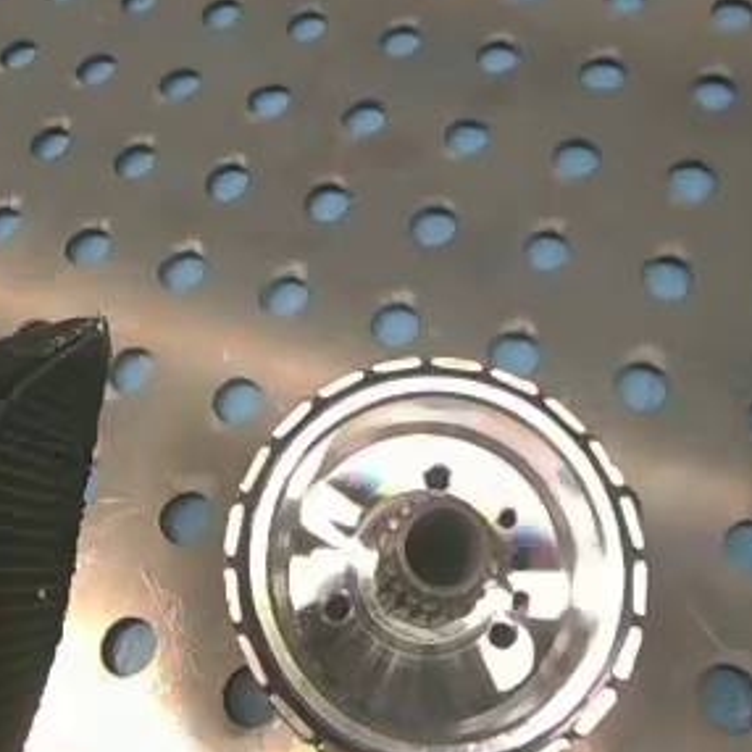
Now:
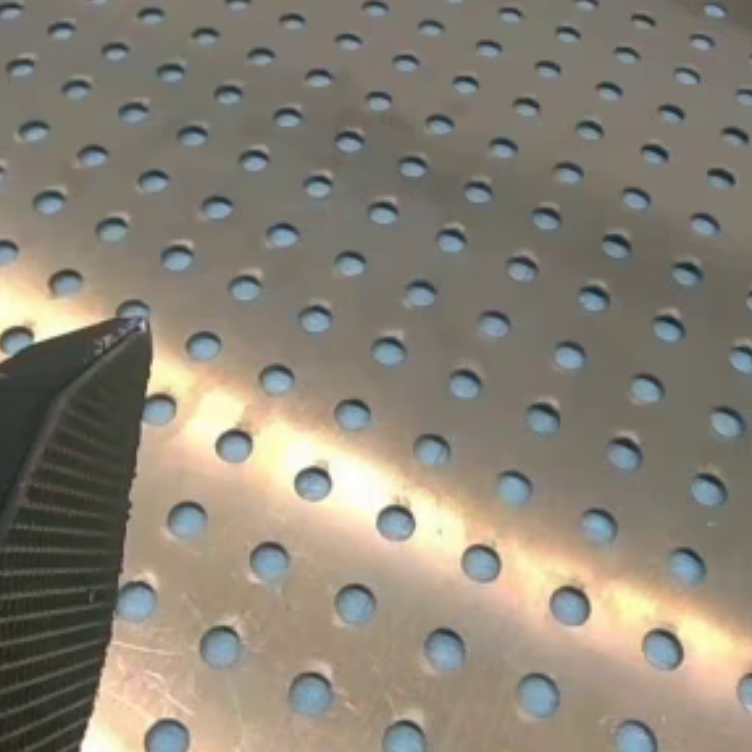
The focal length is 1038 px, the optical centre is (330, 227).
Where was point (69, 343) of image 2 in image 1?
on the gripper
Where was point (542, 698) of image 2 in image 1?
out of view
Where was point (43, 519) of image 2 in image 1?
on the gripper
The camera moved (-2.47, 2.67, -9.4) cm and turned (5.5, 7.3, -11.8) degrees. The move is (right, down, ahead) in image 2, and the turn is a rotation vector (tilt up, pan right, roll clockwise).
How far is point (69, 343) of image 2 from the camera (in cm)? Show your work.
In image 1: it moves with the camera, so can't triangulate
Depth: about 9.3 cm
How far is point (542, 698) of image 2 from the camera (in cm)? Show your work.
In image 1: out of view, so can't triangulate
Depth: about 16.6 cm
